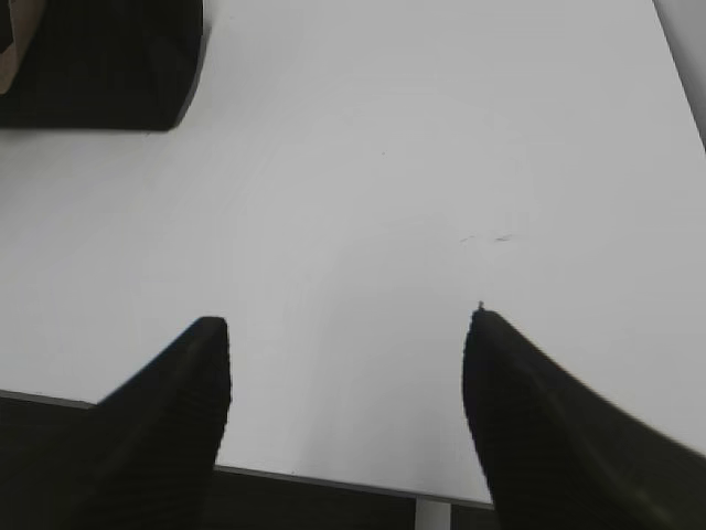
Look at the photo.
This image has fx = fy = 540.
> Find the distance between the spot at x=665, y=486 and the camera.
I'd say 6 cm.
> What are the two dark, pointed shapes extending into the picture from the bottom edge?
They appear to be the fingers of the gripper.
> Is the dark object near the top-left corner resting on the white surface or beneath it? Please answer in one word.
On
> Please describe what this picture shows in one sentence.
The picture shows a mostly bare white tabletop with a few small marks, a partly visible black object with a brown portion at the top left, and two dark gripper fingers in the foreground.
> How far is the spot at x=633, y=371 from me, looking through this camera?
Somewhere near 34 cm.
